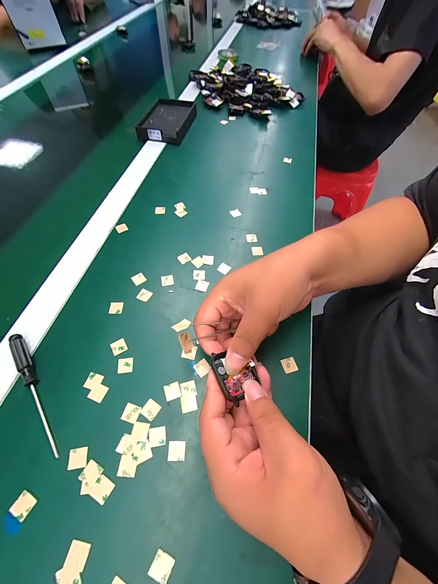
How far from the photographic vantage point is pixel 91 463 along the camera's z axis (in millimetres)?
211

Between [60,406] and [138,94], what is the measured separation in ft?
5.624

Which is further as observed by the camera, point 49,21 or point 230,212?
point 49,21

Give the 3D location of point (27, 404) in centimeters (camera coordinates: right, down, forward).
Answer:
(-18.6, 10.9, 23.1)

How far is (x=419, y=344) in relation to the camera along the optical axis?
223 millimetres

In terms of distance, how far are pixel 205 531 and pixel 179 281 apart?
0.242 metres

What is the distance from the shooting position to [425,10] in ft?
1.791

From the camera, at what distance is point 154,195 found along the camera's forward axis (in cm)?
39.4

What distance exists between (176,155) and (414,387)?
499 millimetres

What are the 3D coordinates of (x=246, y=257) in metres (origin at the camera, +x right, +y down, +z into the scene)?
(0.040, -0.049, 0.339)

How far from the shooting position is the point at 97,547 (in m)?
0.185

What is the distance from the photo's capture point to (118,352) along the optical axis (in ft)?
0.858

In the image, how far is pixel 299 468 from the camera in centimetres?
14.7

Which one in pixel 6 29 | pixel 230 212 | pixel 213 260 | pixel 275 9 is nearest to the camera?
pixel 213 260

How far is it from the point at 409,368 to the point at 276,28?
4.288 ft

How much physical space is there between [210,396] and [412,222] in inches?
11.65

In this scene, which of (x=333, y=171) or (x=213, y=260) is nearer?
(x=213, y=260)

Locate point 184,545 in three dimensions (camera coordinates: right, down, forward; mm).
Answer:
(-27, 198, 186)

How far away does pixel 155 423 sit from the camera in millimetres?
228

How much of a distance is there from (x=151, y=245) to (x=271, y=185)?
24.1cm

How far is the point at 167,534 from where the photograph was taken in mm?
188

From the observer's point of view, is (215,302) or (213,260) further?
(213,260)

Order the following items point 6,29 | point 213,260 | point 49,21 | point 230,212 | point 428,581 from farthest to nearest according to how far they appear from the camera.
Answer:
point 6,29, point 49,21, point 230,212, point 213,260, point 428,581
